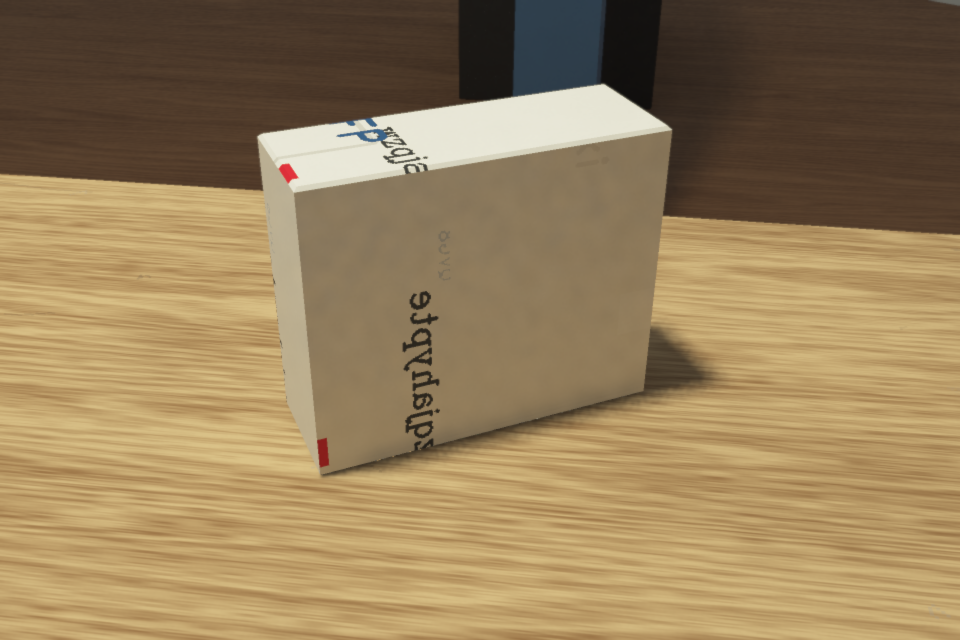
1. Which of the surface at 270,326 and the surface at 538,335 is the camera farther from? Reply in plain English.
The surface at 270,326 is further.
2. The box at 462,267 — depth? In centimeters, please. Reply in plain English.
Depth: 22.4 cm.
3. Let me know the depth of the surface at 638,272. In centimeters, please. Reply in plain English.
Roughly 24.4 cm.
